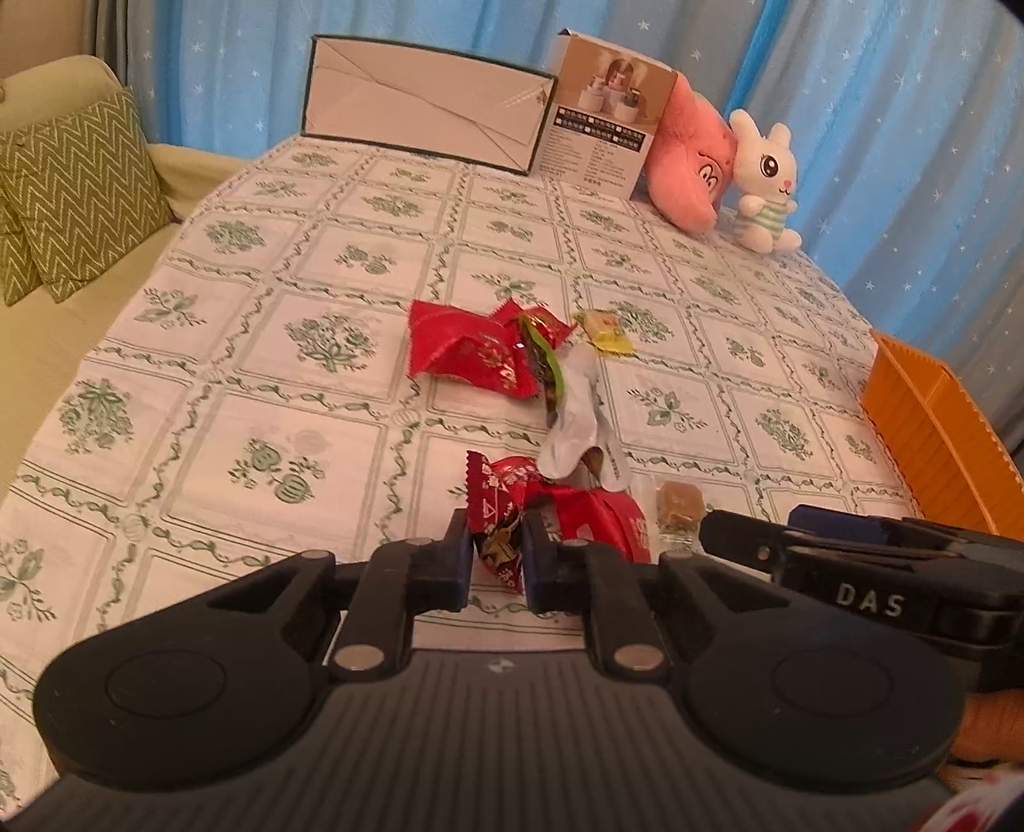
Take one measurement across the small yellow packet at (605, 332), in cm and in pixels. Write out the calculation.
Physical size ≈ 3.6 cm
Opposite edges: (590, 310), (620, 354)
Size in pixels = sqrt((620 - 590)^2 + (354 - 310)^2) = 53 px
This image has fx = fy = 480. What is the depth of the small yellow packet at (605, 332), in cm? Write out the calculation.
Depth = focal length * physical size / size in pixels = 480 * 3.6 / 53 = 32.6 cm
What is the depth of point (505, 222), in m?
0.394
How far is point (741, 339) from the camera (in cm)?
36.9
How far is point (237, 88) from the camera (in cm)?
78.5
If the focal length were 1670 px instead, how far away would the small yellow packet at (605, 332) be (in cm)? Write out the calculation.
Depth = focal length * physical size / size in pixels = 1670 * 3.6 / 53 = 113.4 cm
